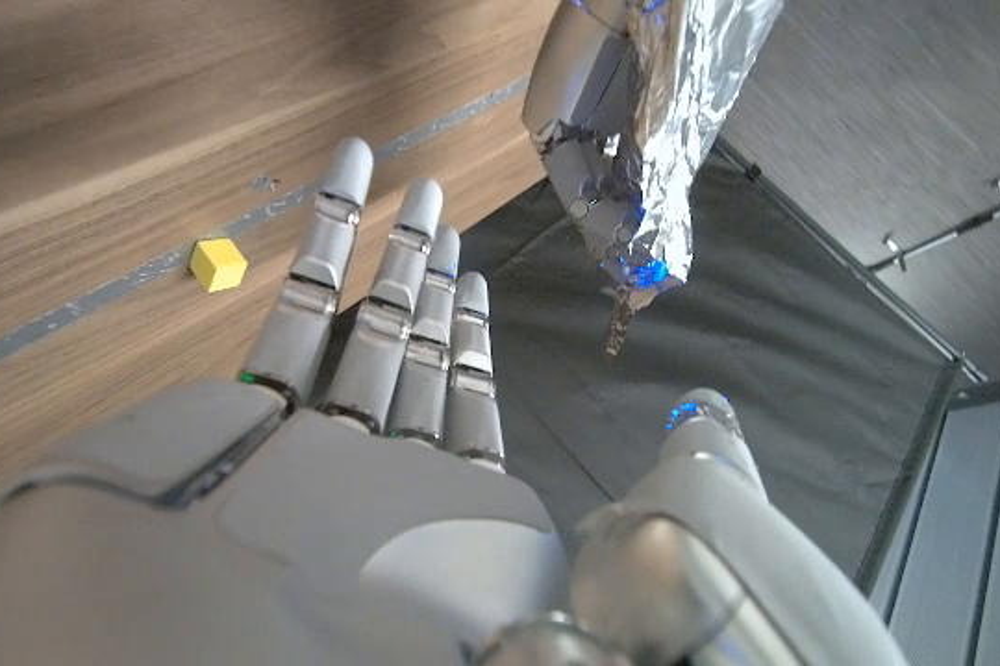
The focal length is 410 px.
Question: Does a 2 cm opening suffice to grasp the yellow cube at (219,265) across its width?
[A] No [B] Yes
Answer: [A]

